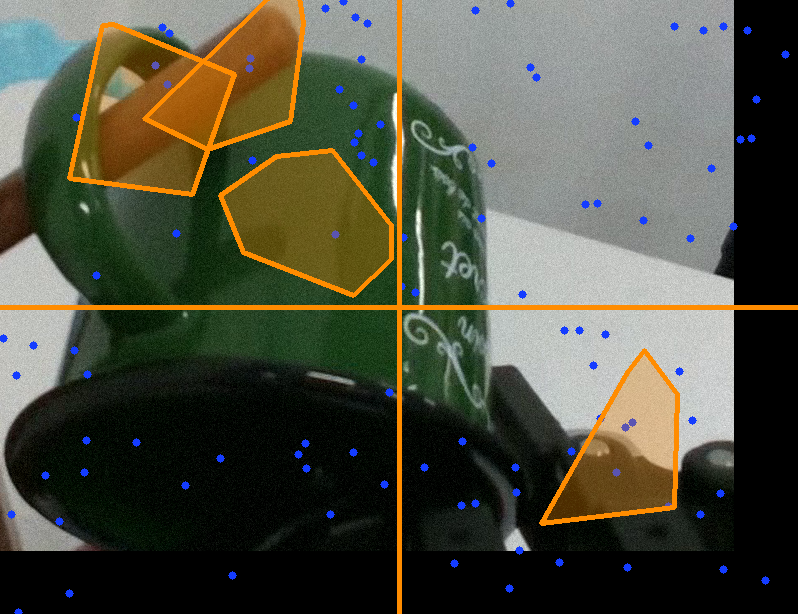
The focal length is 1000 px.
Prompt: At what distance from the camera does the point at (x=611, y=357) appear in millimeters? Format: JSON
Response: {"estimate_mm": 517}

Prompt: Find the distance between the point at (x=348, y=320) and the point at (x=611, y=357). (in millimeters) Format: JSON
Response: {"estimate_mm": 400}

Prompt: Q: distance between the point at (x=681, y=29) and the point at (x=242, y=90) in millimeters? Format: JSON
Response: {"estimate_mm": 847}

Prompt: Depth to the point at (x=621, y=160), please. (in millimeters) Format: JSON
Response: {"estimate_mm": 1018}

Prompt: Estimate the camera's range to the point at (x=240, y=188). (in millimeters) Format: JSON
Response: {"estimate_mm": 156}

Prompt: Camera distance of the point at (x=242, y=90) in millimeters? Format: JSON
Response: {"estimate_mm": 146}

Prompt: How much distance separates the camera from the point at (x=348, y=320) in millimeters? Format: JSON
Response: {"estimate_mm": 139}

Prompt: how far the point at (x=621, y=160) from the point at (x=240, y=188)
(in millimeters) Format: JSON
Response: {"estimate_mm": 909}

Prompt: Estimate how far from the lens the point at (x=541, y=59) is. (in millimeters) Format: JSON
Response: {"estimate_mm": 970}

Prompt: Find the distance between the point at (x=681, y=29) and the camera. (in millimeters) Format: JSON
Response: {"estimate_mm": 918}

